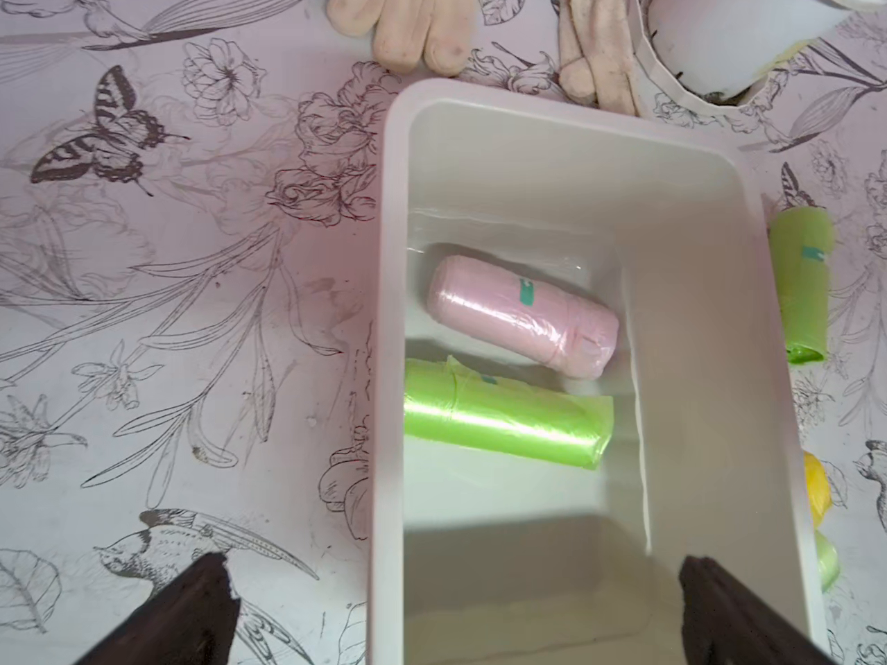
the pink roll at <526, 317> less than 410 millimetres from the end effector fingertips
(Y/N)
Y
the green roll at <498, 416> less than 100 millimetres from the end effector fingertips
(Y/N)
N
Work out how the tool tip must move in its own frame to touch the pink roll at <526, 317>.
right by 45 millimetres, down by 53 millimetres, forward by 221 millimetres
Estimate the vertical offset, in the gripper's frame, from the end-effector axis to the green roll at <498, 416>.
down by 95 millimetres
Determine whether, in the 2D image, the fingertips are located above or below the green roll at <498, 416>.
below
